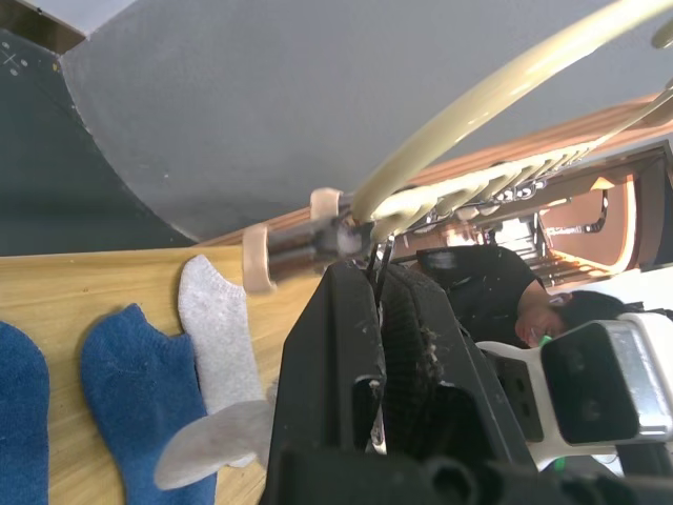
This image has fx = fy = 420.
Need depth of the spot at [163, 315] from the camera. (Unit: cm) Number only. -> 32.6
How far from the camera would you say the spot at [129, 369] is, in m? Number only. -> 0.289
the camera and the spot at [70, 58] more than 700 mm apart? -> yes
